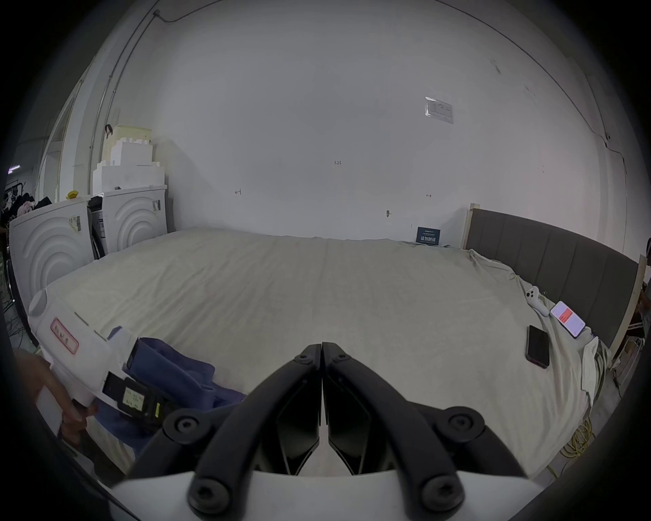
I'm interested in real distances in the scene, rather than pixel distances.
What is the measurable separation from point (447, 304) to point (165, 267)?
0.89 metres

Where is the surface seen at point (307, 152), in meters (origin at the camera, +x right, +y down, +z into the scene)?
(-0.113, -0.651, 1.040)

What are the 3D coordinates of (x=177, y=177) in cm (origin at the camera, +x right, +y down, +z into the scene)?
(-112.0, -63.5, 109.1)

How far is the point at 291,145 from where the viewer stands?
40.48 inches

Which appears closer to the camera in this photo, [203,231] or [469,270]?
[469,270]

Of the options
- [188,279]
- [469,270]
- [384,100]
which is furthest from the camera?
[384,100]

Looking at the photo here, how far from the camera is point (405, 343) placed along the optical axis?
1.069ft

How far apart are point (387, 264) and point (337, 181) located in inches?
25.19

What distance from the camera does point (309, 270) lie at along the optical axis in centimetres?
61.6

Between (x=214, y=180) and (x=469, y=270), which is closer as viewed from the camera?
(x=469, y=270)

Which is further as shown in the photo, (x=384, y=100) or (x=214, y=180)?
(x=214, y=180)

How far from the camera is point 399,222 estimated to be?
1.15m

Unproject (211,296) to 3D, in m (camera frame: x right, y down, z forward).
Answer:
(-0.278, 0.085, 0.412)

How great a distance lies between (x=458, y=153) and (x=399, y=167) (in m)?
0.48

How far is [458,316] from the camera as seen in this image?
396mm

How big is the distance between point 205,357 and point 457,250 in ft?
4.12

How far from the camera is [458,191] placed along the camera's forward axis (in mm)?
1059

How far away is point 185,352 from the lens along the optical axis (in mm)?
246

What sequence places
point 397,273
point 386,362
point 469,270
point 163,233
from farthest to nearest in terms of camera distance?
point 163,233, point 469,270, point 397,273, point 386,362

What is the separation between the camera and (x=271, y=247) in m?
0.83

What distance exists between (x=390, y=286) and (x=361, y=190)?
0.75 meters

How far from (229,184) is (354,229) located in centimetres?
88.0

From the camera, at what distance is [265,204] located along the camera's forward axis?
45.22 inches
